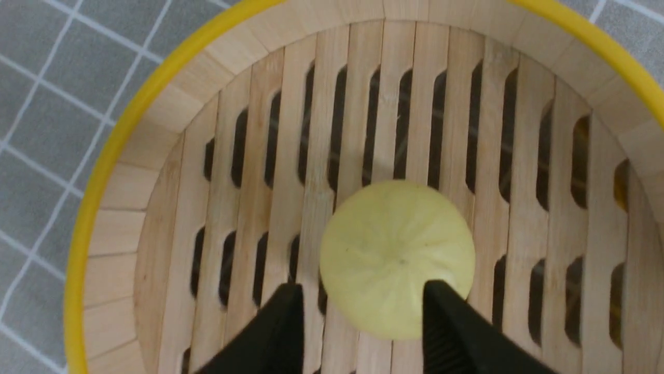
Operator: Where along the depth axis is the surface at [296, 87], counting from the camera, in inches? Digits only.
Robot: 8.7
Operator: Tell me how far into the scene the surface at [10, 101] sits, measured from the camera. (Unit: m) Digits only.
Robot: 0.278
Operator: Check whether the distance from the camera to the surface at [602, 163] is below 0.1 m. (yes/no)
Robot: no
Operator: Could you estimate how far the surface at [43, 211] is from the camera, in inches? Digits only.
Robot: 10.5
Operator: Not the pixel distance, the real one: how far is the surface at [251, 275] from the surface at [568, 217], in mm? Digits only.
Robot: 139
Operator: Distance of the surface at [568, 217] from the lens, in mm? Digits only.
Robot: 194
